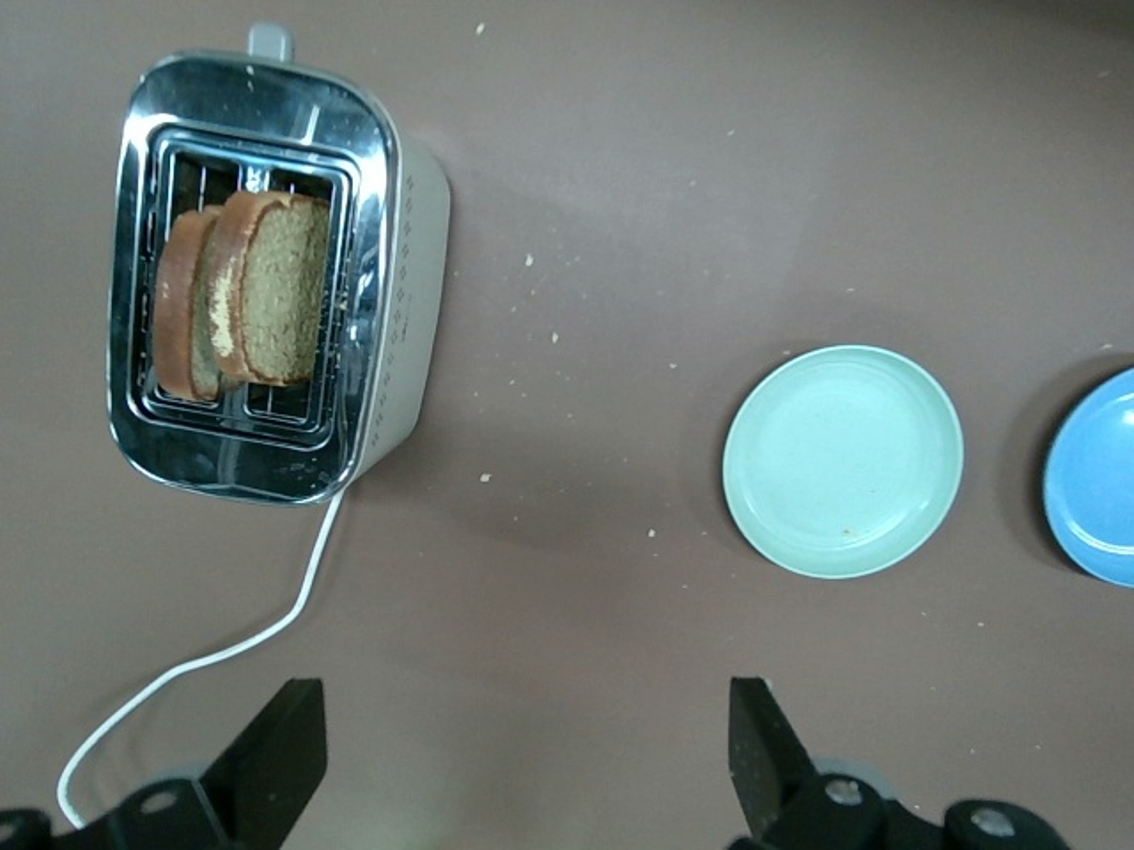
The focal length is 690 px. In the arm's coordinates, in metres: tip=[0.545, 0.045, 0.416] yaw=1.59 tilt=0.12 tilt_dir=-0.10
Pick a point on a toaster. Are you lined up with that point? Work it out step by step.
Toaster: pixel (218, 124)
Going straight down, the gripper lands at: (568, 401)
Gap right in the picture ≈ -0.178 m
Gap up in the picture ≈ 0.184 m
Picture right, in the arm's axes = (cos(yaw), sin(yaw)) = (cos(1.59), sin(1.59)) = (-0.019, 1.000)
Picture up, in the arm's axes = (-sin(yaw), cos(yaw)) = (-1.000, -0.019)
Move = gap right * picture right + gap up * picture up = -0.178 * (-0.019, 1.000) + 0.184 * (-1.000, -0.019) = (-0.181, -0.181) m
Target = tip + move = (0.545, 0.045) + (-0.181, -0.181) = (0.364, -0.136) m
Distance to move = sqrt((-0.181)^2 + (-0.181)^2) = 0.256 m
Lined up (within 0.02 m)? 0.256 >= 0.02, so no
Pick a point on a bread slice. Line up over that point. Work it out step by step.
Bread slice: pixel (270, 238)
Going straight down, the gripper lands at: (568, 401)
Gap right in the picture ≈ -0.148 m
Gap up in the picture ≈ 0.123 m
Picture right, in the arm's axes = (cos(yaw), sin(yaw)) = (cos(1.59), sin(1.59)) = (-0.019, 1.000)
Picture up, in the arm's axes = (-sin(yaw), cos(yaw)) = (-1.000, -0.019)
Move = gap right * picture right + gap up * picture up = -0.148 * (-0.019, 1.000) + 0.123 * (-1.000, -0.019) = (-0.120, -0.150) m
Target = tip + move = (0.545, 0.045) + (-0.120, -0.150) = (0.425, -0.105) m
Distance to move = sqrt((-0.120)^2 + (-0.150)^2) = 0.192 m
Lined up before the move (within 0.02 m)? 0.192 >= 0.02, so no
